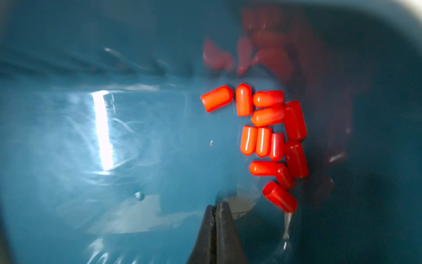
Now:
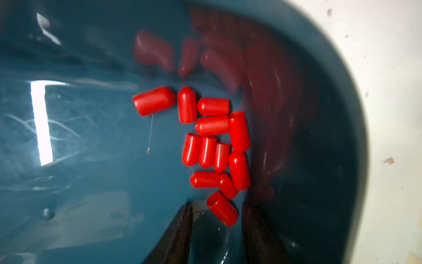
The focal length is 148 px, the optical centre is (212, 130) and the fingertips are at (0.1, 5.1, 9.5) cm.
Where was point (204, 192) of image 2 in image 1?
[261, 180]
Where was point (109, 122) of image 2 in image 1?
[172, 121]
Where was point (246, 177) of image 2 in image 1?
[303, 165]
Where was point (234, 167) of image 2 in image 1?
[291, 156]
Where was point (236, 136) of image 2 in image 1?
[291, 124]
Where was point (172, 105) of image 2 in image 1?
[231, 101]
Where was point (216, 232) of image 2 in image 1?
[273, 219]
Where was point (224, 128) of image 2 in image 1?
[280, 118]
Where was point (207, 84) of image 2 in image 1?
[260, 78]
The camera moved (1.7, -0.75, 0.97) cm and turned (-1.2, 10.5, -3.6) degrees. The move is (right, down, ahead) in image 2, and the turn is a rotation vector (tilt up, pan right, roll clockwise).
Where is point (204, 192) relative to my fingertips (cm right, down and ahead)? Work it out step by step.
Match in image 1: (261, 180)
Lens distortion: small
Corrected for the turn = (261, 180) rotated by (1.2, -10.5, 3.6) degrees = (229, 177)
Parallax in x = 229 − 204 = 25 px
Pixels from centre = 229 − 212 = 17 px
Depth = (focal length × move right − pixels from centre × move ahead) ÷ parallax = (148 × 1.7 − 17 × 0.97) ÷ 25 = (251.6 − 16.49) ÷ 25 = 235.11 ÷ 25 = 9.4 cm
Right of the camera ≈ -0.5 cm
Down from the camera ≈ 3.7 cm
Offset = (right, down, depth) − fingertips = (-0.5, 3.7, 9.4) − (0.1, 5.1, 9.5) = (-0.6, -1.4, -0.1) cm
Would closing now pinch that exact spot? maybe
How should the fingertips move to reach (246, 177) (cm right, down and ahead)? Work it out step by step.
Match in image 1: (303, 165)
Lens distortion: small
Corrected for the turn = (303, 165) rotated by (1.2, -10.5, 3.6) degrees = (267, 163)
Parallax in x = 267 − 246 = 21 px
Pixels from centre = 267 − 212 = 55 px
Depth = (focal length × move right − pixels from centre × move ahead) ÷ parallax = (148 × 1.7 − 55 × 0.97) ÷ 21 = (251.6 − 53.35) ÷ 21 = 198.25 ÷ 21 = 9.4 cm
Right of the camera ≈ 2.1 cm
Down from the camera ≈ 2.8 cm
Offset = (right, down, depth) − fingertips = (2.1, 2.8, 9.4) − (0.1, 5.1, 9.5) = (2.0, -2.3, -0.1) cm
Would closing now pinch that exact spot? no
